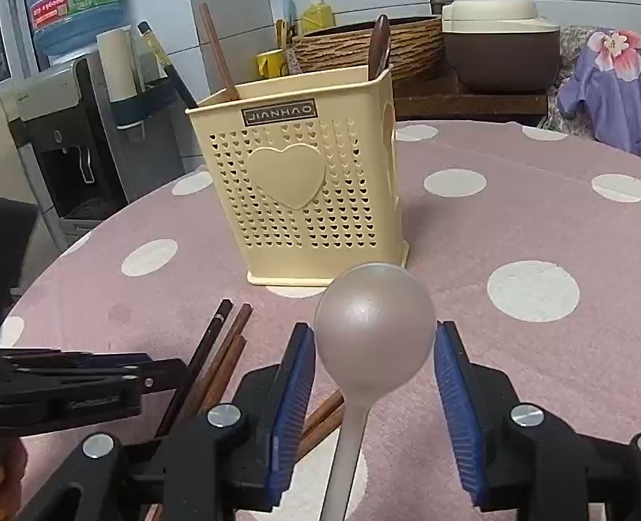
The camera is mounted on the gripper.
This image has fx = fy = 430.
(1) Would you say the translucent spoon near (374, 333) sits under 3 inches away from the camera? Answer yes or no.
Solution: No
(2) what depth is the spot at (583, 28) at
No need to be exact.
Solution: 32 inches
(3) depth of the spot at (604, 405)
No need to be exact.
Solution: 7 inches
(4) I'd like the distance from the camera to the spot at (59, 312). No need to be exact.
Solution: 15 inches
(5) If I'm looking through this camera, how far away is the spot at (70, 114)? No need to be exact.
Solution: 34 inches
